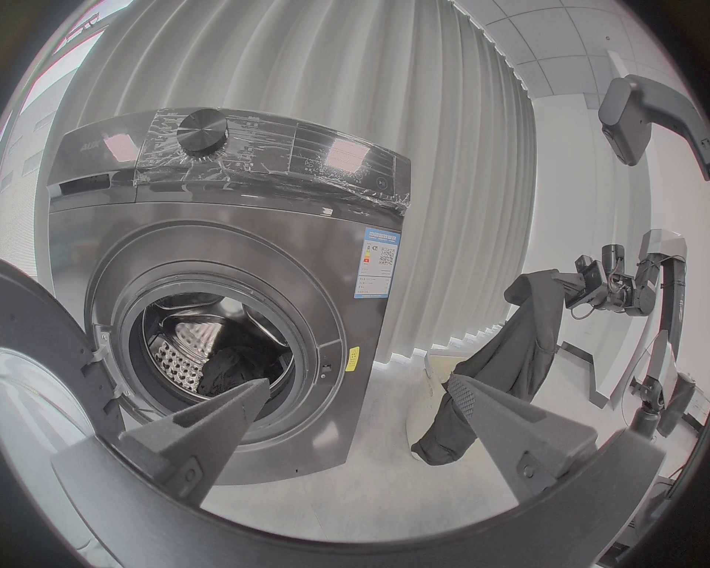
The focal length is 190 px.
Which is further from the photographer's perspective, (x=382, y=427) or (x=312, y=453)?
(x=382, y=427)

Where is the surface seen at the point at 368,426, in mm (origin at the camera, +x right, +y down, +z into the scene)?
(54, 566, 649)

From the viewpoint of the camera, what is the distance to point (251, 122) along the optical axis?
168mm

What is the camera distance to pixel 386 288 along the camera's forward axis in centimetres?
32.0

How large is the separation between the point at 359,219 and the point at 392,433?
780mm

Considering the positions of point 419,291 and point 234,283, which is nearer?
point 234,283

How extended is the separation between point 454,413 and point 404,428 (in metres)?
0.370

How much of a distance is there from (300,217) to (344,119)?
1.951ft

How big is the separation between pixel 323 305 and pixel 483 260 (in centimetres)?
138.6

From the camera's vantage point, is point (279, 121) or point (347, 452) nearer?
point (279, 121)

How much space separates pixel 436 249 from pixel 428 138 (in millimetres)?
557

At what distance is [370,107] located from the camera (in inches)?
23.85

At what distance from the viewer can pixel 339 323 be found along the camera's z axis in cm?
30.3

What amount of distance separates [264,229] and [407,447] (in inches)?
32.21

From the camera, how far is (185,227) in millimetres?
175

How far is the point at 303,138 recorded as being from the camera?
0.198 meters

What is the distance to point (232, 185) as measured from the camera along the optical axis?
0.587 feet

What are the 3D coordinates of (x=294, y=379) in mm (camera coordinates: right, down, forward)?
(-108, 171, 311)

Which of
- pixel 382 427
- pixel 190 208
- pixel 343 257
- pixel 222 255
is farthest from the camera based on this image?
pixel 382 427

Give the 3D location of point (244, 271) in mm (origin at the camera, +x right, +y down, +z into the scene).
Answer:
(-143, -15, 228)

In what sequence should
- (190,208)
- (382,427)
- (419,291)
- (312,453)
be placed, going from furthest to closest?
1. (419,291)
2. (382,427)
3. (312,453)
4. (190,208)

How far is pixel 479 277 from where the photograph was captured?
1277 mm

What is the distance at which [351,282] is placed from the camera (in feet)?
0.943
